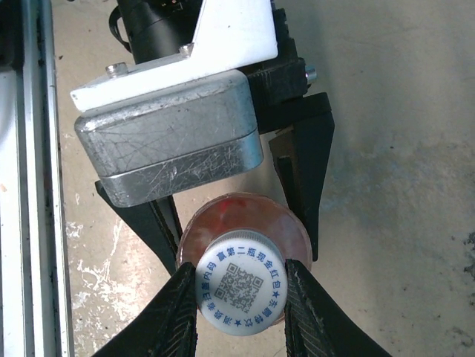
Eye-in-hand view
Query: What is the depth value of the white cap? (Unit: centimetres) Return JSON.
Result: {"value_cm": 9.4}
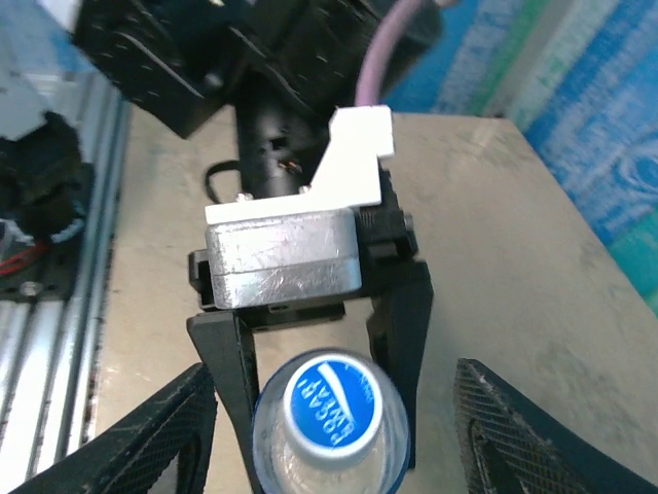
Query: What is the depth value of the blue-topped cap? (Unit: centimetres) Return JSON.
Result: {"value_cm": 11.4}
